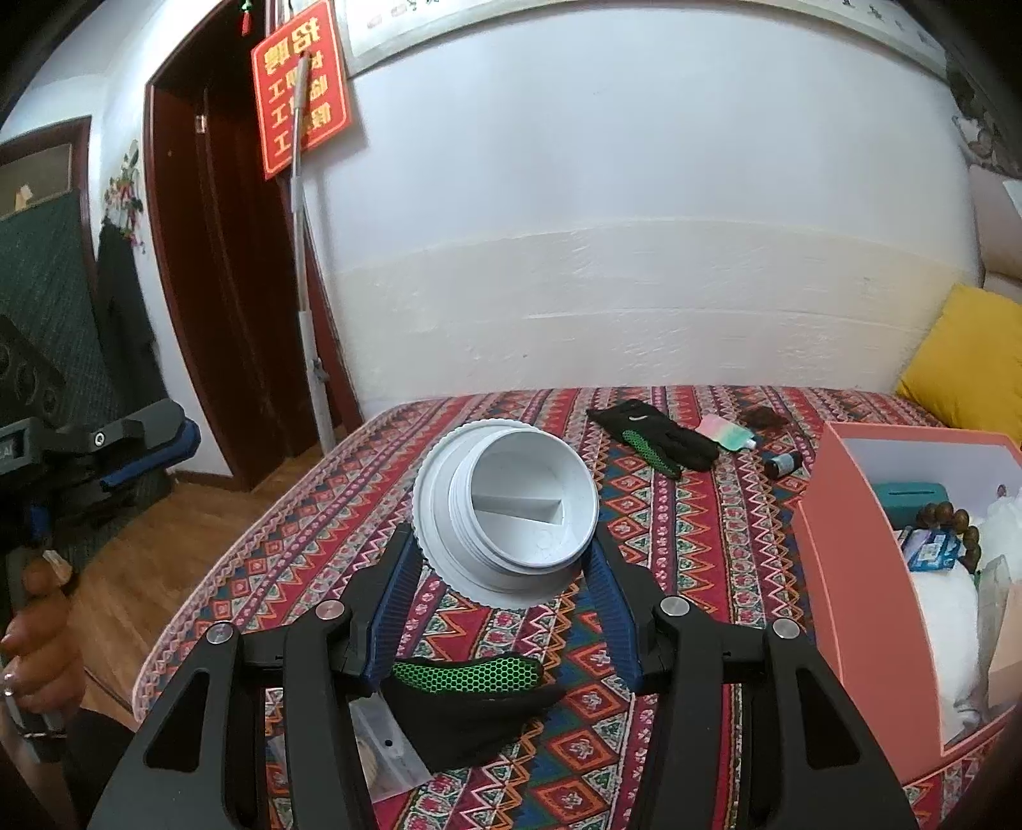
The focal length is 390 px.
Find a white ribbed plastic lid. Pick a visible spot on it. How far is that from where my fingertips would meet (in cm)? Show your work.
Where the fingertips would meet: pixel (505, 540), depth ≈ 12.9 cm
White ribbed plastic lid: pixel (507, 510), depth ≈ 10.6 cm
Forward = object depth - fingertip depth = 10.6 - 12.9 = -2.3 cm
Right of the fingertips ≈ 0.0 cm
Down from the fingertips ≈ -1.5 cm
Straight-line distance = sqrt(forward^2 + right^2 + down^2) = sqrt((-2.3)^2 + 0.0^2 + (-1.5)^2) = 2.7 cm
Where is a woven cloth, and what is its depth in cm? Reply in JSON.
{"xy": [702, 529], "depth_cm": 36.9}
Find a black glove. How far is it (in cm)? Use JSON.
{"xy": [474, 702], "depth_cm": 21.1}
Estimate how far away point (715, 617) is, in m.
0.274
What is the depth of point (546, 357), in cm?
81.6
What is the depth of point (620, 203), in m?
0.620
